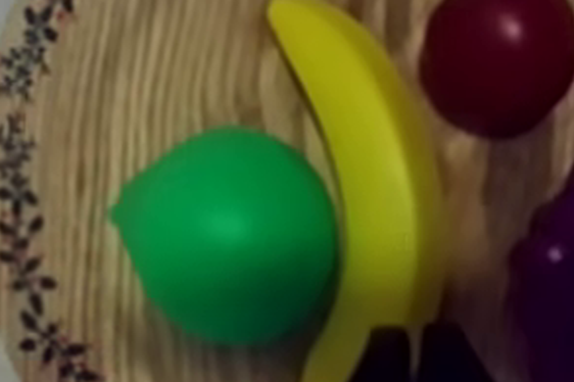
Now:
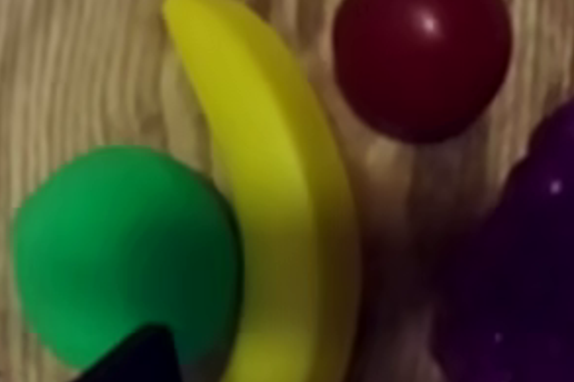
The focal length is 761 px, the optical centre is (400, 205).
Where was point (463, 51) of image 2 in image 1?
[542, 54]
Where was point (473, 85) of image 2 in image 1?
[548, 83]
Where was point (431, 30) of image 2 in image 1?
[516, 35]
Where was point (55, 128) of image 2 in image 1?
[156, 119]
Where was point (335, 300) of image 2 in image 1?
[426, 270]
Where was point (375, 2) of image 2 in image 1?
[464, 12]
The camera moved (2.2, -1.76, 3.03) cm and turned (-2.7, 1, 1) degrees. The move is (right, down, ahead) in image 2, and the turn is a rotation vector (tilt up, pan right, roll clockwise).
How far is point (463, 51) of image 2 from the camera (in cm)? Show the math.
In image 1: (542, 54)
Lens distortion: small
Corrected for the turn = (542, 54) rotated by (2.7, -1, -1) degrees = (527, 15)
Parallax in x = 527 - 463 = 64 px
Pixels from centre = 527 - 400 = 127 px
Depth = (focal length * move right - pixels from centre * move ahead) / parallax = (761 * 2.2 - 127 * 3.03) / 64 = (1674.2 - 384.81) / 64 = 1289.39 / 64 = 20.1 cm
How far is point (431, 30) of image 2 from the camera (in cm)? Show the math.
In image 1: (516, 35)
Lens distortion: small
Corrected for the turn = (516, 35) rotated by (2.7, -1, -1) degrees = (500, -5)
Parallax in x = 500 - 431 = 69 px
Pixels from centre = 500 - 400 = 100 px
Depth = (focal length * move right - pixels from centre * move ahead) / parallax = (761 * 2.2 - 100 * 3.03) / 69 = (1674.2 - 303) / 69 = 1371.2 / 69 = 19.9 cm
